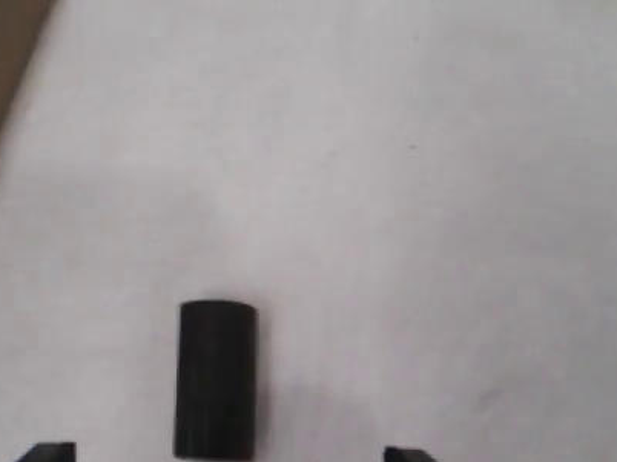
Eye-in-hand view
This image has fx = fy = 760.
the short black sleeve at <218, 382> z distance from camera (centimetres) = 15.1
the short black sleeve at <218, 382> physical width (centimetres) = 1.6
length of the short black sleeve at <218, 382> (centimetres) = 3.2
